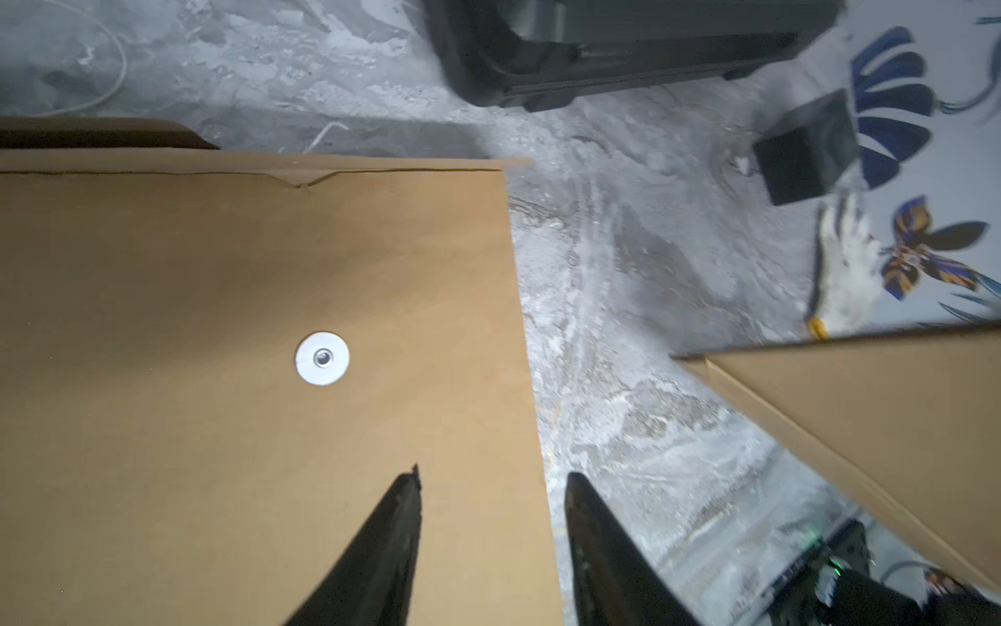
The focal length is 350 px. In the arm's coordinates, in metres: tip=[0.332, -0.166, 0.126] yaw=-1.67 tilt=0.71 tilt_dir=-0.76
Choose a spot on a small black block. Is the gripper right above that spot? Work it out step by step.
Small black block: pixel (808, 148)
Where the gripper would land: (400, 408)
Gap right in the image ≈ 0.383 m
Gap up in the image ≈ 0.201 m
Image right, in the arm's axes = (cos(yaw), sin(yaw)) = (cos(-1.67), sin(-1.67)) = (-0.099, -0.995)
Image up, in the arm's axes = (-sin(yaw), cos(yaw)) = (0.995, -0.099)
Move = gap right × image right + gap up × image up = 0.383 × (-0.099, -0.995) + 0.201 × (0.995, -0.099) = (0.162, -0.401) m
New position = tip + move = (0.332, -0.166) + (0.162, -0.401) = (0.494, -0.567) m
Length of the move = √(0.162² + (-0.401)²) = 0.432 m
Lined up (within 0.02 m)? 0.432 ≥ 0.02, so no
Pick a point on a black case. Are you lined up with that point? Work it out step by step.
Black case: pixel (523, 53)
Where the gripper would land: (400, 408)
Gap right in the image ≈ 0.043 m
Gap up in the image ≈ 0.166 m
Image right, in the arm's axes = (cos(yaw), sin(yaw)) = (cos(-1.67), sin(-1.67)) = (-0.099, -0.995)
Image up, in the arm's axes = (-sin(yaw), cos(yaw)) = (0.995, -0.099)
Move = gap right × image right + gap up × image up = 0.043 × (-0.099, -0.995) + 0.166 × (0.995, -0.099) = (0.161, -0.059) m
New position = tip + move = (0.332, -0.166) + (0.161, -0.059) = (0.493, -0.225) m
Length of the move = √(0.161² + (-0.059)²) = 0.171 m
Lined up (within 0.02 m)? 0.171 ≥ 0.02, so no
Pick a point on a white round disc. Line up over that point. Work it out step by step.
White round disc: pixel (321, 355)
Where the gripper would land: (400, 408)
Gap right in the image ≈ -0.040 m
Gap up in the image ≈ 0.029 m
Image right, in the arm's axes = (cos(yaw), sin(yaw)) = (cos(-1.67), sin(-1.67)) = (-0.099, -0.995)
Image up, in the arm's axes = (-sin(yaw), cos(yaw)) = (0.995, -0.099)
Move = gap right × image right + gap up × image up = -0.040 × (-0.099, -0.995) + 0.029 × (0.995, -0.099) = (0.033, 0.037) m
New position = tip + move = (0.332, -0.166) + (0.033, 0.037) = (0.365, -0.129) m
Length of the move = √(0.033² + 0.037²) = 0.050 m
Lined up to begin with (within 0.02 m)? 0.050 ≥ 0.02, so no
